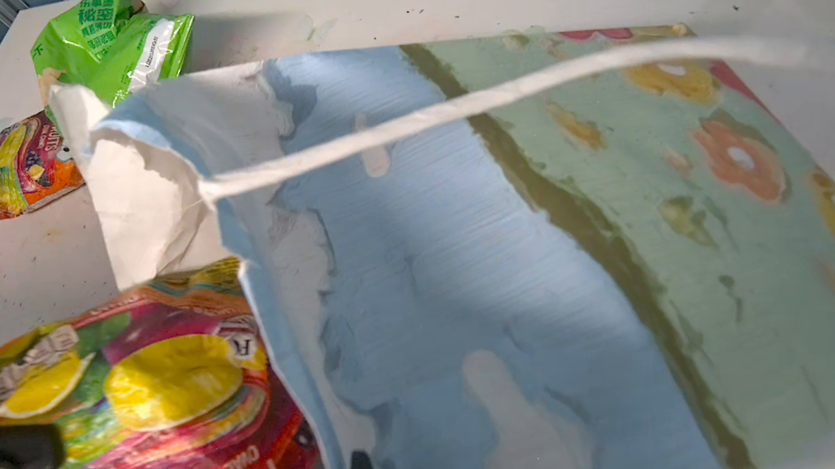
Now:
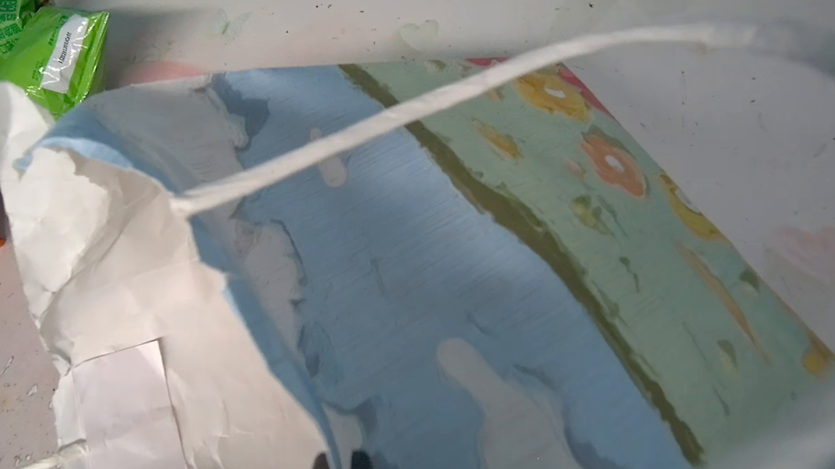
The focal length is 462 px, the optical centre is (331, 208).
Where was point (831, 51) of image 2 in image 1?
out of view
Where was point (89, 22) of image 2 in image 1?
[174, 26]
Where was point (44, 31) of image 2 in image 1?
[134, 36]
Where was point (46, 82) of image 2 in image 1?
[133, 86]
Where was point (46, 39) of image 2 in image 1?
[135, 44]
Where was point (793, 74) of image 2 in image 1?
out of view
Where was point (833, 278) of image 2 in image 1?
out of view
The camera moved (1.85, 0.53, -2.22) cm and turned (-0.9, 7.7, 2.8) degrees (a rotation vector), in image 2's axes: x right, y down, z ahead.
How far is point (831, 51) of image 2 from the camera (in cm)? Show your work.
Match in image 1: out of view, so can't triangulate
Depth by eye ~ 31.7 cm
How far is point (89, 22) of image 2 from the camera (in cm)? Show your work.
Match in image 1: (174, 26)
Lens distortion: small, but non-square pixels can throw off triangulation
Depth by eye ~ 38.5 cm
